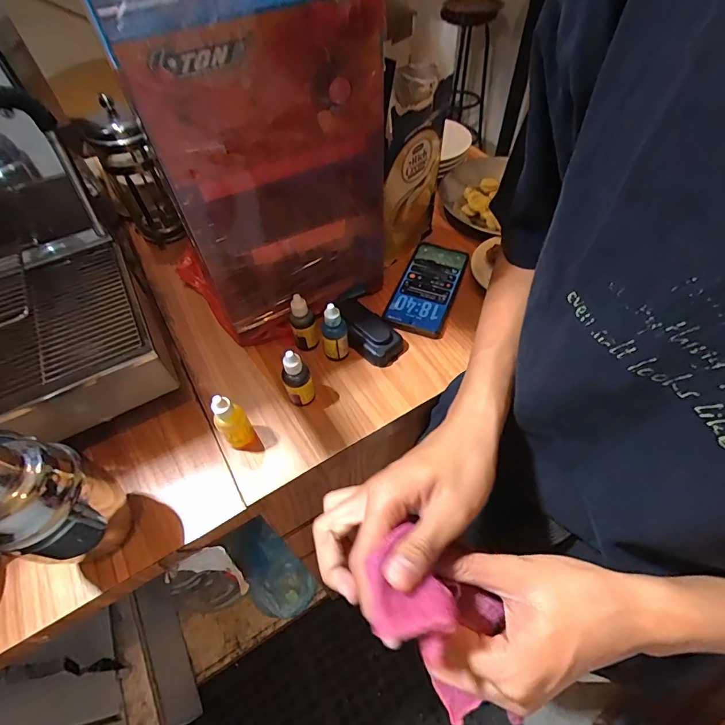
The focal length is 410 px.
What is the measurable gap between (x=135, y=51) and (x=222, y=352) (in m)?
0.329

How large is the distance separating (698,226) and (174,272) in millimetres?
595

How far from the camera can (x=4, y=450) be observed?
28.6 centimetres

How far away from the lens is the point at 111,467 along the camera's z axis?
439 millimetres

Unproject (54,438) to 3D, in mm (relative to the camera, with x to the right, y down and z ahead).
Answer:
(-298, 73, 397)

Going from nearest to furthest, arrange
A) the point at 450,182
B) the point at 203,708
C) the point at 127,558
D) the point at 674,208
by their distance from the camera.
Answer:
the point at 674,208
the point at 127,558
the point at 450,182
the point at 203,708

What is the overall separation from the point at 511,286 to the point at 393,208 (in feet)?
0.763

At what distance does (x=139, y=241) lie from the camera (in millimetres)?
644

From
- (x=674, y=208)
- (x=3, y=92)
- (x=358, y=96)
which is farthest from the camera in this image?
(x=358, y=96)

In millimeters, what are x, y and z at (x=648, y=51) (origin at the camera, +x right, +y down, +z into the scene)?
(127, -138, 182)

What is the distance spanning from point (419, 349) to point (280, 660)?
43.30 inches

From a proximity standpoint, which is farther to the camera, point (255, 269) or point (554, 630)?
point (255, 269)

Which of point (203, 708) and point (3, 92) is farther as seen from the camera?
point (203, 708)

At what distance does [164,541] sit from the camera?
39.2 centimetres

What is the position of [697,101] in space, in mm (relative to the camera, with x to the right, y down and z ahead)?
(135, -105, 165)

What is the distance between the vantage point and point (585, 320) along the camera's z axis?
0.777 ft

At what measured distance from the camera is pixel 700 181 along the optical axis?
0.553ft

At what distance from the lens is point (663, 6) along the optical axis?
0.571 feet

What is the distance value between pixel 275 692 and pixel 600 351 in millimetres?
1277

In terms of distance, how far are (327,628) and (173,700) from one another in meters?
0.418

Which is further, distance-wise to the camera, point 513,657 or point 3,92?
point 3,92

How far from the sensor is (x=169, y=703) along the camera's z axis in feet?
3.401

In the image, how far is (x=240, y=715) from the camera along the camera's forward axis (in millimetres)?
1057
